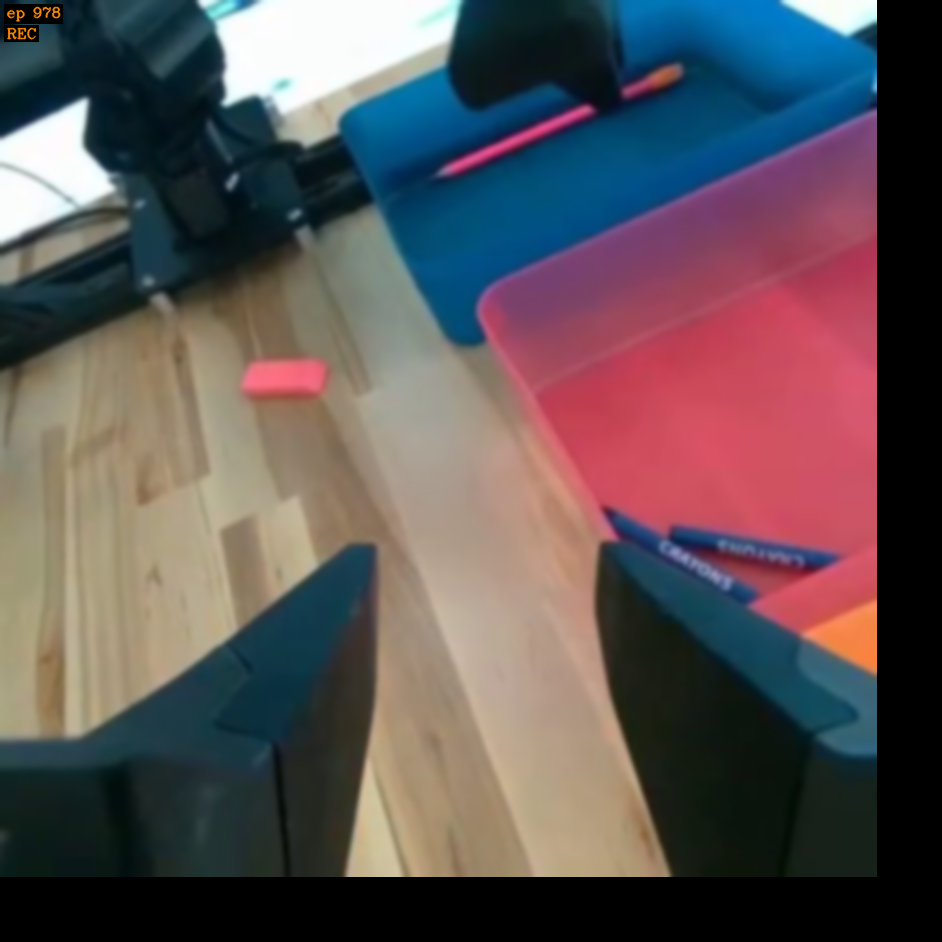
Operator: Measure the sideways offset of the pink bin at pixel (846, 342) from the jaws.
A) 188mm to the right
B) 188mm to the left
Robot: A
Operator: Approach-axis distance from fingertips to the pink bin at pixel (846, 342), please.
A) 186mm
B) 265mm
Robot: B
